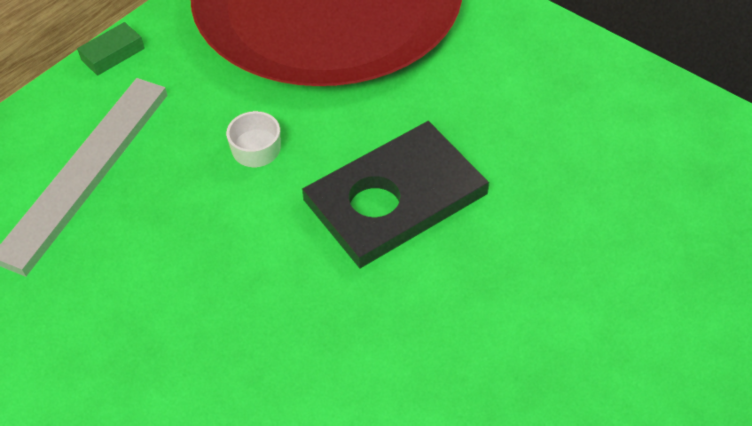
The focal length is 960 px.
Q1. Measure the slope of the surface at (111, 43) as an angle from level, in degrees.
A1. 0°.

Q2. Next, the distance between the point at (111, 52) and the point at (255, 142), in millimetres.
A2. 179 millimetres.

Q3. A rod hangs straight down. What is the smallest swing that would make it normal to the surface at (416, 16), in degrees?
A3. 0°.

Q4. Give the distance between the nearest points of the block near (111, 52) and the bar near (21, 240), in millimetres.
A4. 39 millimetres.

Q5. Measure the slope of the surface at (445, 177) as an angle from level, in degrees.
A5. 0°.

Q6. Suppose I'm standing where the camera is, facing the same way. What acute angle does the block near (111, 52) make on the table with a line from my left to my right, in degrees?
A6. 42°.

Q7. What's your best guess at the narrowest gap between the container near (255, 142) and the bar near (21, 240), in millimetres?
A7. 86 millimetres.

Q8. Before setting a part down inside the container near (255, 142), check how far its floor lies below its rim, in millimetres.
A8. 21 millimetres.

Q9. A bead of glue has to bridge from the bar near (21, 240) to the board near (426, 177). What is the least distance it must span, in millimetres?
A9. 174 millimetres.

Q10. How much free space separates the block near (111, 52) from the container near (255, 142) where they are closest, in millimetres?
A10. 154 millimetres.

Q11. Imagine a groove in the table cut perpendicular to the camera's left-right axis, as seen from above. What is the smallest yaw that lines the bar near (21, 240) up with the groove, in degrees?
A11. 25°.

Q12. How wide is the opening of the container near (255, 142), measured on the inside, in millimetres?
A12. 43 millimetres.

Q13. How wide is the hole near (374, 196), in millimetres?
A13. 44 millimetres.

